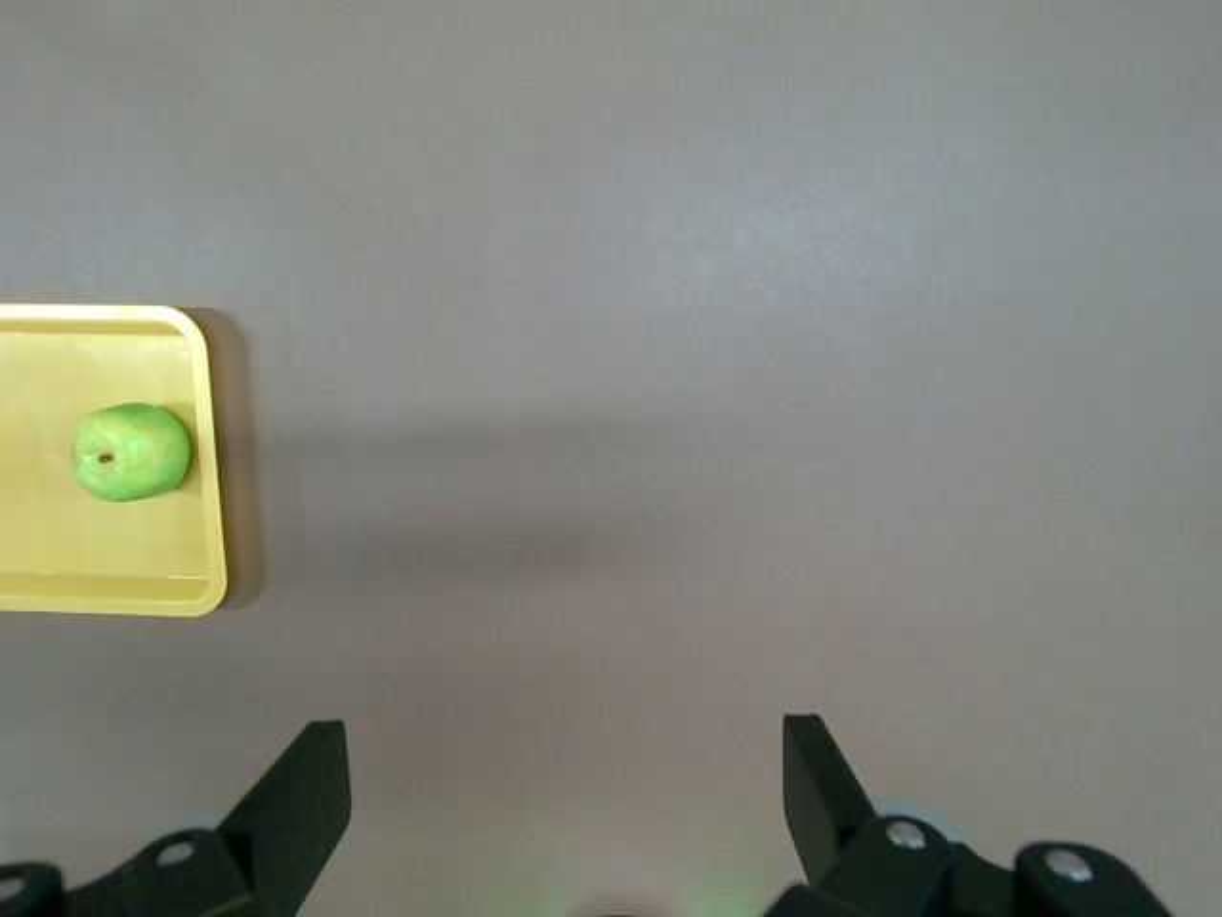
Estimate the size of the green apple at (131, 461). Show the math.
True size: about 7.5 cm
Edges: (131, 404), (131, 499)
Size in pixels = 499 - 404 = 95 px
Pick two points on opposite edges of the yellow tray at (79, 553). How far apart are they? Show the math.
True size: about 26.5 cm
Edges: (113, 306), (113, 612)
Size in pixels = 612 - 306 = 306 px
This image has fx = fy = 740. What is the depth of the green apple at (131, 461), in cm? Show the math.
Distance = focal length * true size / size in pixels = 740 * 7.5 / 95 = 58.4 cm
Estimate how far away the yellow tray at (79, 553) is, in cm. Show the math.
Distance = focal length * true size / size in pixels = 740 * 26.5 / 306 = 64.1 cm
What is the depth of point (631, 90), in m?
0.558
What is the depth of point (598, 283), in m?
0.587
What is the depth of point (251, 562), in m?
0.652
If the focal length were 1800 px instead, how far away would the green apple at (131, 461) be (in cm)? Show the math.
Distance = focal length * true size / size in pixels = 1800 * 7.5 / 95 = 142.1 cm
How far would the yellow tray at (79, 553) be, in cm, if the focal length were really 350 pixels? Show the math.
Distance = focal length * true size / size in pixels = 350 * 26.5 / 306 = 30.3 cm
